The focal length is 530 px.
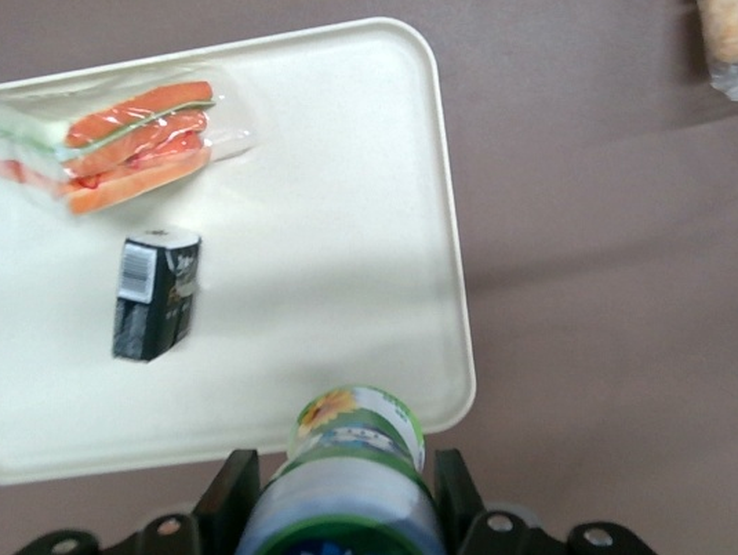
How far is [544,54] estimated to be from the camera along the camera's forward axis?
12.63 inches

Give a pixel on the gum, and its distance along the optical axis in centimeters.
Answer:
(344,507), 11.8 centimeters

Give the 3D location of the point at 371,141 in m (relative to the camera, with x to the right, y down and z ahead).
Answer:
(0.002, -0.085, 0.336)

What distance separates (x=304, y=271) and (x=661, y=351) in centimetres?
24.8

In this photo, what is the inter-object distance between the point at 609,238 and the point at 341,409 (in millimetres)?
243

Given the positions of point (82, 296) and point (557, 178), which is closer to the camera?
point (557, 178)

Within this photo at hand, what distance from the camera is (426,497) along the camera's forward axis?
130mm

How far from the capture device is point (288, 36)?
32.4 cm

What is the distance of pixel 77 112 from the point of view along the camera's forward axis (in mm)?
261

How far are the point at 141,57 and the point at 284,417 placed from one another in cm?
25.4

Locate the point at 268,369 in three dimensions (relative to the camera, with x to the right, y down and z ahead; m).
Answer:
(-0.070, 0.064, 0.372)

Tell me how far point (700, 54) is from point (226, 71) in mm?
288

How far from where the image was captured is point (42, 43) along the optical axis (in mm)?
336

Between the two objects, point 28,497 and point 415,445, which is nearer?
point 415,445

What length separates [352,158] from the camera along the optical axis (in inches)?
13.35

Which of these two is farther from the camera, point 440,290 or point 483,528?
point 440,290

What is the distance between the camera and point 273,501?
0.402 ft

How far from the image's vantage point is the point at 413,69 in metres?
0.33
